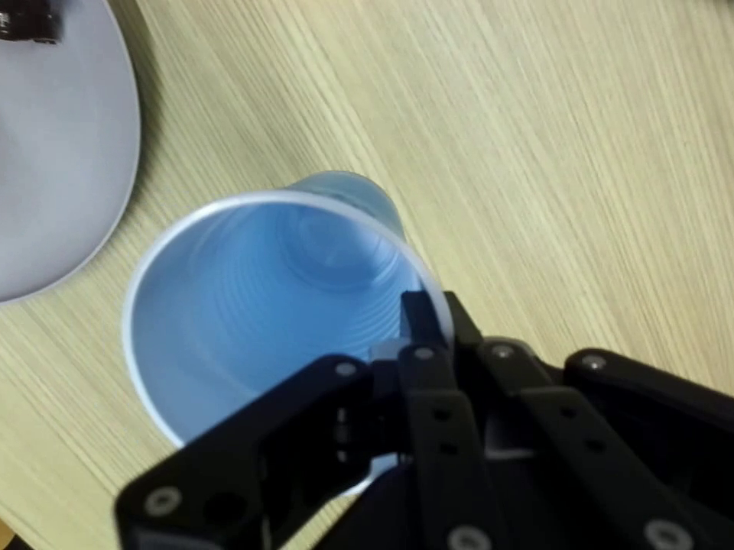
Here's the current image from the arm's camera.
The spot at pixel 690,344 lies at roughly 39.5 cm from the camera.
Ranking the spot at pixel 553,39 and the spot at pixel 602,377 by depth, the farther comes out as the spot at pixel 553,39.
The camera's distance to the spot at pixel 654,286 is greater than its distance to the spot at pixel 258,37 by 6.8 cm.
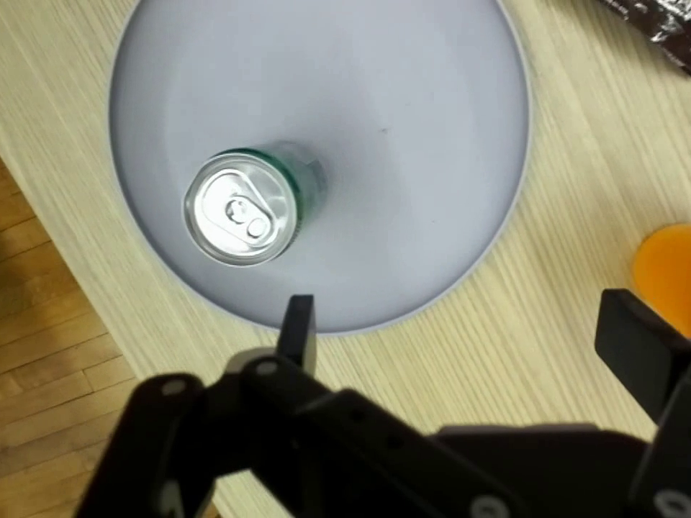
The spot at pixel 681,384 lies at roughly 10.0 cm from the camera.
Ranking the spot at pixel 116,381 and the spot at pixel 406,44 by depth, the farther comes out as the spot at pixel 116,381.
